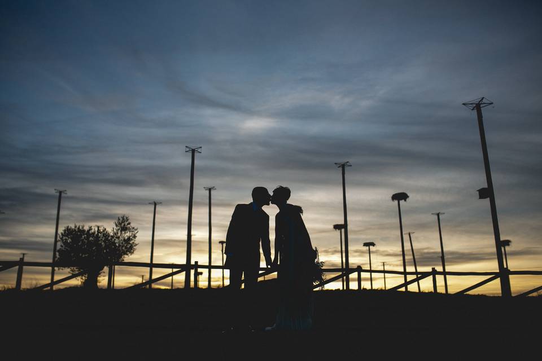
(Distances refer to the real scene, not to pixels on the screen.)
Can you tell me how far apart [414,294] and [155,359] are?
1577cm

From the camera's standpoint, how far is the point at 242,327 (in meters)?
6.12

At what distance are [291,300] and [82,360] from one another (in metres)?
3.51

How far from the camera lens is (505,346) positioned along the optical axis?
4879mm

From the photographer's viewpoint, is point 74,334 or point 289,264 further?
point 289,264

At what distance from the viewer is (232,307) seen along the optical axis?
6.48m

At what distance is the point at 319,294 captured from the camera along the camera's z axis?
53.7 ft

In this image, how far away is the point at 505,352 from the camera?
14.9ft

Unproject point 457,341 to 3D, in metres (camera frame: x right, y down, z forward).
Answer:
(2.38, 2.06, 5.32)

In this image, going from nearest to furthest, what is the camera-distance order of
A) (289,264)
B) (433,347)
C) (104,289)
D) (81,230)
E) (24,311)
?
(433,347), (289,264), (24,311), (104,289), (81,230)

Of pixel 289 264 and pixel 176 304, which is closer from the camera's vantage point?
pixel 289 264

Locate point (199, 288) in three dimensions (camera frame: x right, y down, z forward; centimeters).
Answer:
(-296, 444, 1711)

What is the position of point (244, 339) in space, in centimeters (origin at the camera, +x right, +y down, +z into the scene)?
(-36, 212, 553)

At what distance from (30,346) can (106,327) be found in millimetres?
2299

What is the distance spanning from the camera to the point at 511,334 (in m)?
5.92

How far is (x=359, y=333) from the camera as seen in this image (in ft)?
20.3

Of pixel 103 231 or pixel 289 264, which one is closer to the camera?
pixel 289 264

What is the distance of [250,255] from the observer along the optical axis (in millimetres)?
6543

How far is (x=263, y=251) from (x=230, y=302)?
3.14 ft

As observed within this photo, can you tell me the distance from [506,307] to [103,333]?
11.4 m

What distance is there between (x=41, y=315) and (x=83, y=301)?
2.90 meters

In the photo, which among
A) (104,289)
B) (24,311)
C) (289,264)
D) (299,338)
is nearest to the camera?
(299,338)

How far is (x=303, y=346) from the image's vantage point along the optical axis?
5027 mm
